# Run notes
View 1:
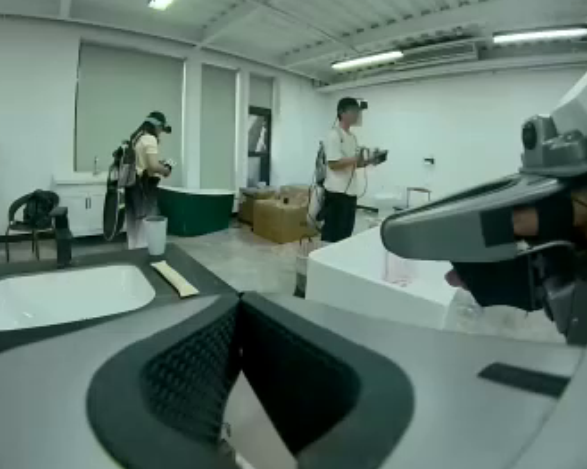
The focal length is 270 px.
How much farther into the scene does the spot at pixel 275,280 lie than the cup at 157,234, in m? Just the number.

1.66

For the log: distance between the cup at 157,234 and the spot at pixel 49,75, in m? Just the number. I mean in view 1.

3.16

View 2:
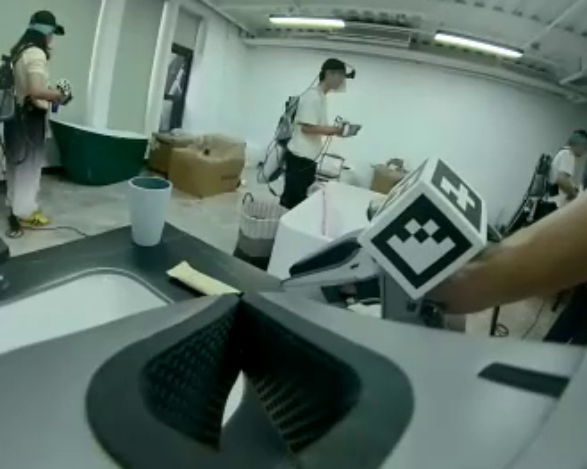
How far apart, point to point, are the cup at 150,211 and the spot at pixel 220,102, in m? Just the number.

4.81

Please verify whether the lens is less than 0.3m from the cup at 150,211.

No.

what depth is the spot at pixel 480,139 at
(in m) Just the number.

4.08

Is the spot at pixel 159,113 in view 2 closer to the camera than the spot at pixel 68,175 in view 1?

No.

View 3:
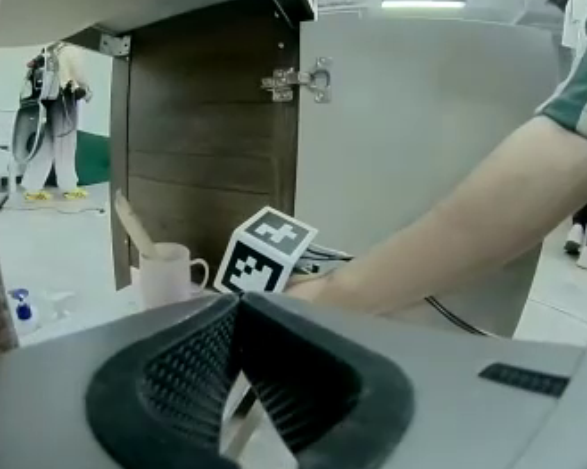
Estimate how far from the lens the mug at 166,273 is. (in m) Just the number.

0.39

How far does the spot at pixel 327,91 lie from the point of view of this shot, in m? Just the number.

0.33

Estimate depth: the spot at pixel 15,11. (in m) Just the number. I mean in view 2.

1.09

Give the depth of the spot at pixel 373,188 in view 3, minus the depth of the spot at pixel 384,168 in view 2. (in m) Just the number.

-3.99

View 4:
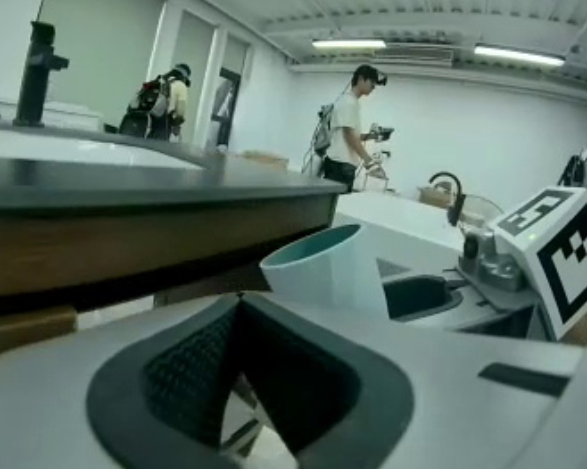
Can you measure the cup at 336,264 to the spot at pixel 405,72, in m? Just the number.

5.03

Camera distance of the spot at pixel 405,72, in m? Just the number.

3.97

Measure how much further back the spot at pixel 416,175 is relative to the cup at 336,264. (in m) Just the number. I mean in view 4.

4.38

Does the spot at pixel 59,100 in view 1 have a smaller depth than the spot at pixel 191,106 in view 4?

Yes.

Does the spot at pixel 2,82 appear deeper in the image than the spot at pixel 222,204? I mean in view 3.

Yes.

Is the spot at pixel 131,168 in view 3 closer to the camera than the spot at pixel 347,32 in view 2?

Yes.

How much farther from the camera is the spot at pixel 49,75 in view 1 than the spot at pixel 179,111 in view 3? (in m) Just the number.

1.52

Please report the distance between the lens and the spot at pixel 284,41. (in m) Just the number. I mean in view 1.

3.59

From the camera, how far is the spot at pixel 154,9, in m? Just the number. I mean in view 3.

0.32

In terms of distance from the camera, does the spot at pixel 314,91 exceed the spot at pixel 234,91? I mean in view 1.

Yes.

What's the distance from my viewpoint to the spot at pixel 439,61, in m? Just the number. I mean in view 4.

3.51

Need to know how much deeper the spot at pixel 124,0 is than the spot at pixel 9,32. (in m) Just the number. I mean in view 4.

0.86

